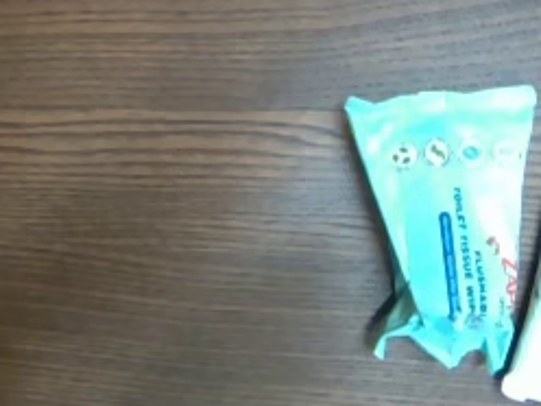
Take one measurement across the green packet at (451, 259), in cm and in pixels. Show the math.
Real span: about 12.1 cm
Edge pixels: (440, 93), (458, 363)
Apparent span = sqrt((458 - 440)^2 + (363 - 93)^2) = 271 px
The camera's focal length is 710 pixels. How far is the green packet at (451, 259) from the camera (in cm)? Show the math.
Depth = focal length * real span / apparent span = 710 * 12.1 / 271 = 31.7 cm
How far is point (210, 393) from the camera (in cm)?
35.6
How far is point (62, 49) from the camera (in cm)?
37.3
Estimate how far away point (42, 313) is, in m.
0.371
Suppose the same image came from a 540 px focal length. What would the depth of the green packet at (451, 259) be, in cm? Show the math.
Depth = focal length * real span / apparent span = 540 * 12.1 / 271 = 24.1 cm
